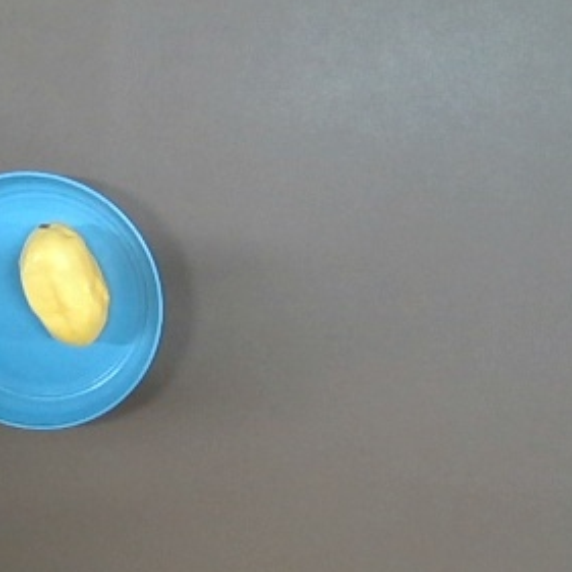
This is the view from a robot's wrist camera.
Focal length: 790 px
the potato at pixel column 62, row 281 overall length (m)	0.089
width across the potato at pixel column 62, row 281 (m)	0.053
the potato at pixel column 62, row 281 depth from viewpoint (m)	0.540
